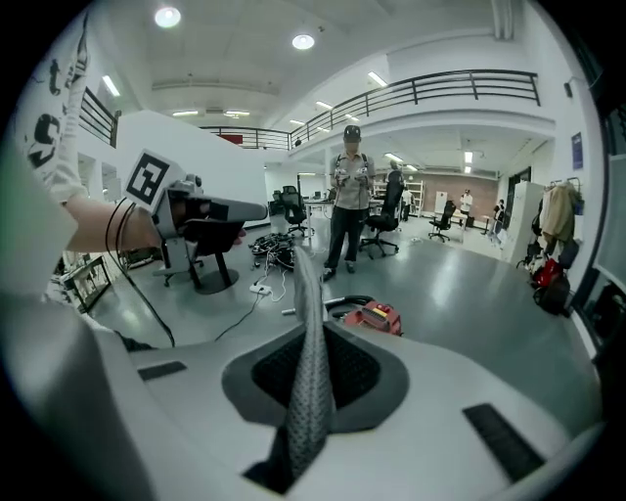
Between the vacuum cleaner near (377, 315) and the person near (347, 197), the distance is 1.18 metres.
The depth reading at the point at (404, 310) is 1.08 metres.
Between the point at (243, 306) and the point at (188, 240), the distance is 1.30 metres.
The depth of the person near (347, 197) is 1.41 metres.
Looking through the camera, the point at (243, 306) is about 1.22 metres away.
